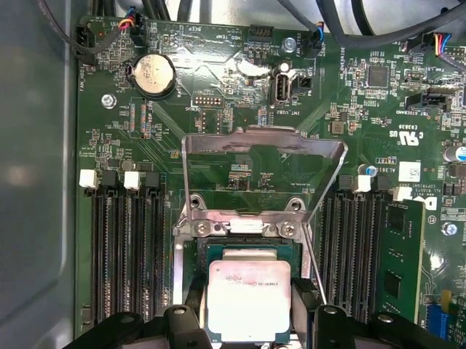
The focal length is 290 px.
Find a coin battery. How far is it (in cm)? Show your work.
Position in the image: (154, 75)
Opposite edges: (140, 57), (170, 93)
Span in the image = sqrt((170 - 140)^2 + (93 - 57)^2) = 47 px
Real span ≈ 2.3 cm
Distance from the camera = focal length * real span / span in the image = 290 * 2.3 / 47 = 14.2 cm
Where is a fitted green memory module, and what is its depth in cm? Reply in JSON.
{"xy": [400, 254], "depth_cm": 14.7}
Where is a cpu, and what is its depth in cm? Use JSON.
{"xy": [249, 291], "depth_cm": 14.9}
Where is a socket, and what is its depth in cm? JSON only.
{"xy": [233, 241], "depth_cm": 15.6}
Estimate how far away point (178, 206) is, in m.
0.159
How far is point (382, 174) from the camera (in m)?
0.167
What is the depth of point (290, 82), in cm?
14.8
